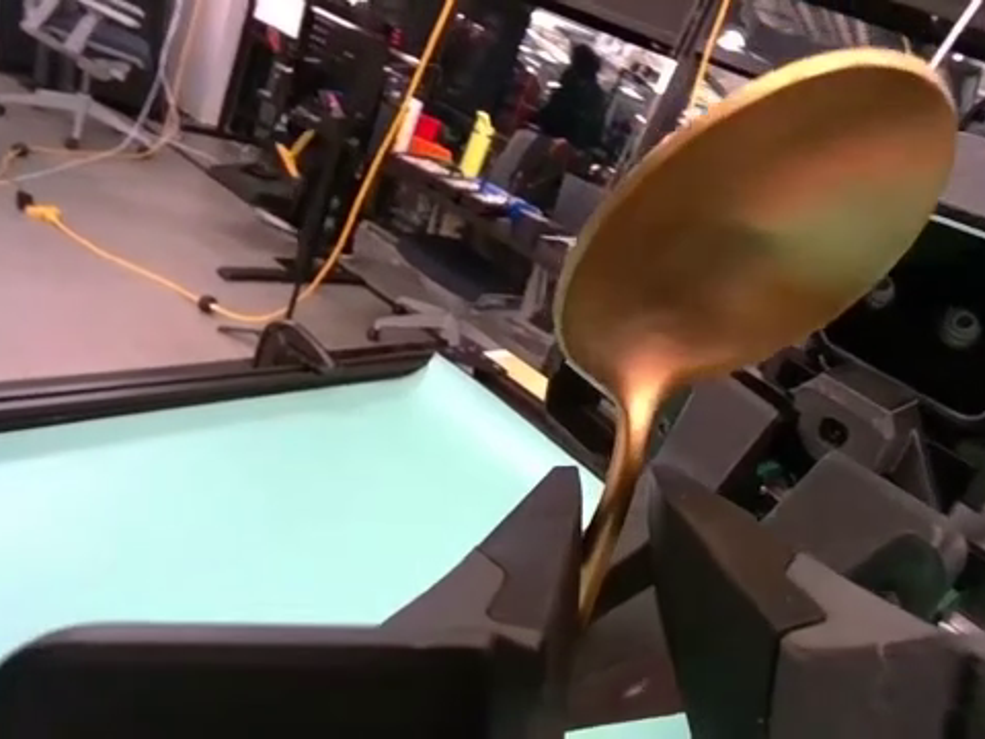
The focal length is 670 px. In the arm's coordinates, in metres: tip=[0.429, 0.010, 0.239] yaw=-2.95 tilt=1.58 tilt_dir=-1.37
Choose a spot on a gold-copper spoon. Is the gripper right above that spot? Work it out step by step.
Gold-copper spoon: pixel (762, 226)
Where the gripper would land: (611, 492)
Offset right in the picture ≈ 0.003 m
Offset up in the picture ≈ 0.009 m
Picture right, in the arm's axes = (cos(yaw), sin(yaw)) = (cos(-2.95), sin(-2.95)) = (-0.982, -0.190)
Picture up, in the arm's axes = (-sin(yaw), cos(yaw)) = (0.190, -0.982)
Move = offset right × picture right + offset up × picture up = 0.003 × (-0.982, -0.190) + 0.009 × (0.190, -0.982) = (-0.001, -0.009) m
New position = tip + move = (0.429, 0.010) + (-0.001, -0.009) = (0.428, 0.001) m
Distance to move = √((-0.001)² + (-0.009)²) = 0.009 m
Lined up (within 0.02 m)? 0.009 < 0.02, so yes
